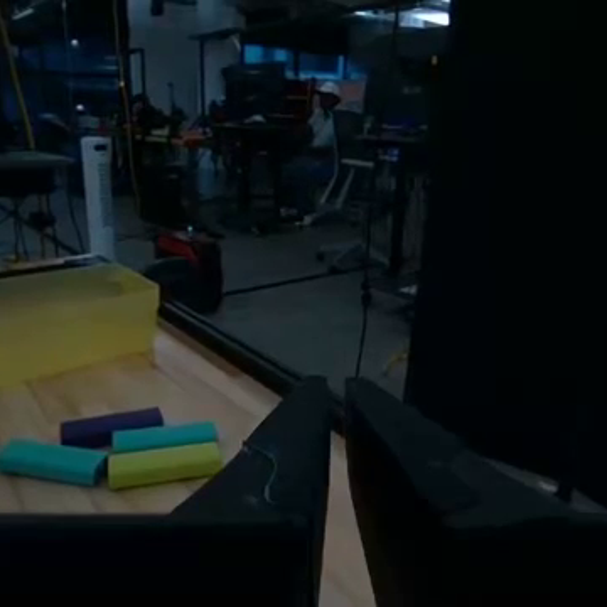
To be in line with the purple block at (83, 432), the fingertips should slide 0.160 metres left.
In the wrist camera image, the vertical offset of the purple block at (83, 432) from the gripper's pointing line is 0.173 metres down.
